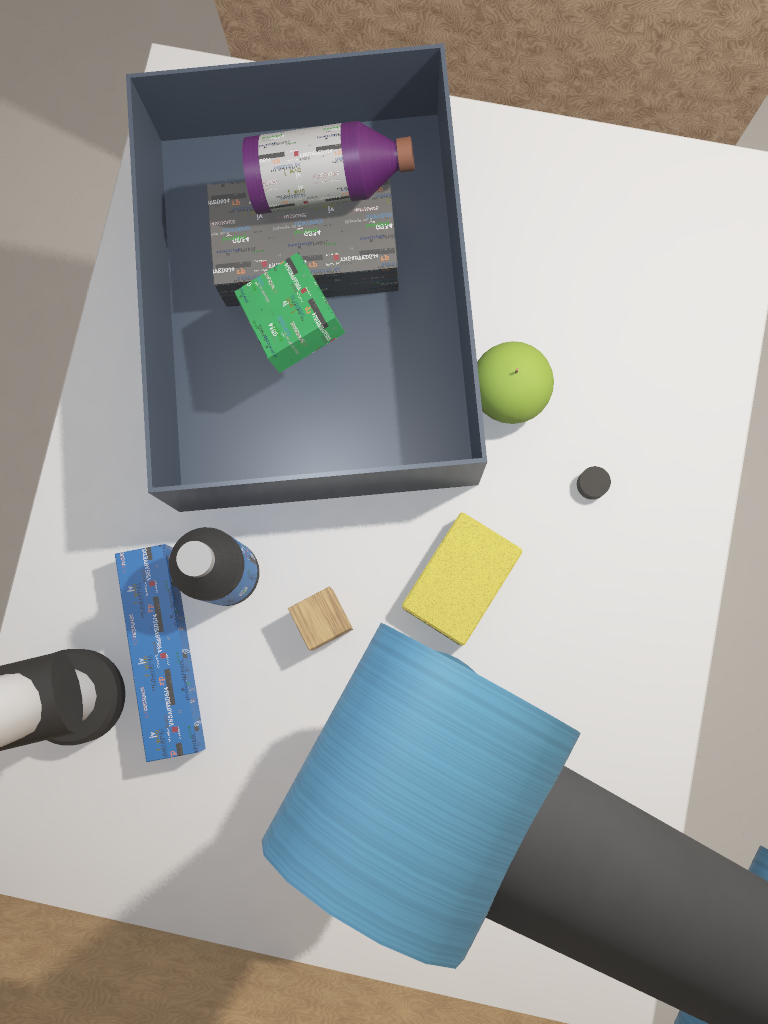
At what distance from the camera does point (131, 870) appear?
953 mm
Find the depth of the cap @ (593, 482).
975 mm
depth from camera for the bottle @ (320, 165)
897 mm
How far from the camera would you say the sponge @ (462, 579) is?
953 mm
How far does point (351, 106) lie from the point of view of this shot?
1021 mm
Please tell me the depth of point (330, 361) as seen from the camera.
1016 mm
